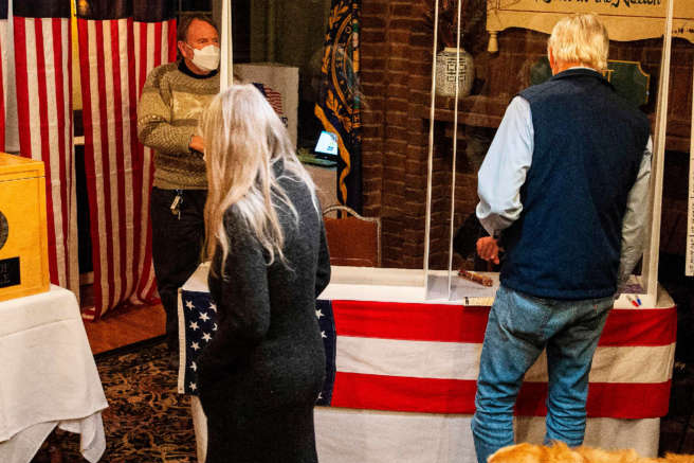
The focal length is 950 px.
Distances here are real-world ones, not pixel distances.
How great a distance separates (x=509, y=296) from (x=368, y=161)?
8.02 feet

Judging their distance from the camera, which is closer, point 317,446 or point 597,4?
point 317,446

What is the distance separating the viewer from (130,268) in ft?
19.1

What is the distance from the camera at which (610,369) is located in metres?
3.41

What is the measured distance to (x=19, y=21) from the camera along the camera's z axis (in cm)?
508

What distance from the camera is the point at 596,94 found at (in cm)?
292

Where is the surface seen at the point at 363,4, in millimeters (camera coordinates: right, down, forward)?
(93, -1246, 5262)

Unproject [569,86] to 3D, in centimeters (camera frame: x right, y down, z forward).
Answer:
(69, -45, 291)

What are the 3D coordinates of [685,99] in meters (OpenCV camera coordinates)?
(1.58, -0.62, 4.35)

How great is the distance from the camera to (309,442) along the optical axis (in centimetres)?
248

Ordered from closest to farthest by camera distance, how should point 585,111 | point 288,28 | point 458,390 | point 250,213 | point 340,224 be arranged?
point 250,213, point 585,111, point 458,390, point 340,224, point 288,28

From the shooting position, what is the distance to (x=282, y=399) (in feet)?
7.67

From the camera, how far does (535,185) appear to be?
2.94 meters

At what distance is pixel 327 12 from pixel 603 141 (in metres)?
4.31

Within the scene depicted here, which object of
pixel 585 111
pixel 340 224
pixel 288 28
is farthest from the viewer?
pixel 288 28

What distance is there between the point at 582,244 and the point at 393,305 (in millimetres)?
753

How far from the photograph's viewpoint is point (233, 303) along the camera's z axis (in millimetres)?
2220

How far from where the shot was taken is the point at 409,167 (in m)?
5.31

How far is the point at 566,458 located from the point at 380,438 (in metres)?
1.15

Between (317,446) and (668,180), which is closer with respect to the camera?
(317,446)

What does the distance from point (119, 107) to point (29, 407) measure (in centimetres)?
243

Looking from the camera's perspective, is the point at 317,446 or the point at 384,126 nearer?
the point at 317,446

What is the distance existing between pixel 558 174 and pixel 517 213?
177 mm
